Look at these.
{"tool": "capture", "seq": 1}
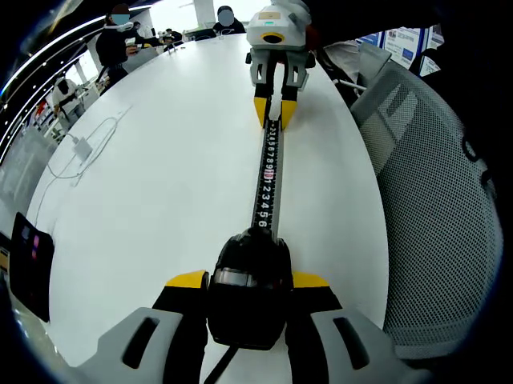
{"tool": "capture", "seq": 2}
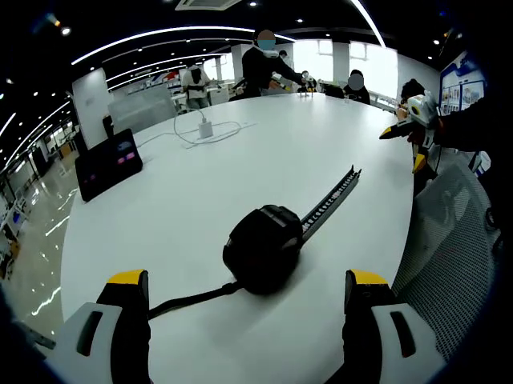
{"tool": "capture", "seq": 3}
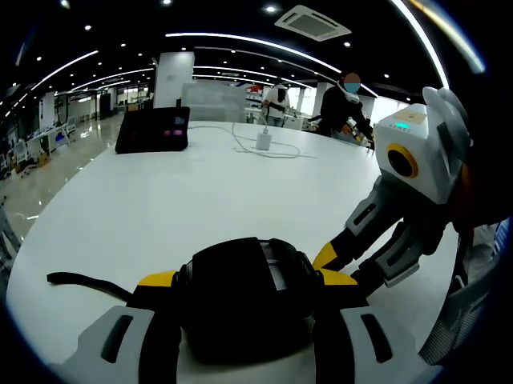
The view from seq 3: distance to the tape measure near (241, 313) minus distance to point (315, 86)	-5.062 m
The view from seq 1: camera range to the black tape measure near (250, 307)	0.072 m
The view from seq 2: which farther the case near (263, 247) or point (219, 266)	point (219, 266)
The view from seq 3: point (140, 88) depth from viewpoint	3.804 m
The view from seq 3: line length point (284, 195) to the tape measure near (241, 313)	0.267 m
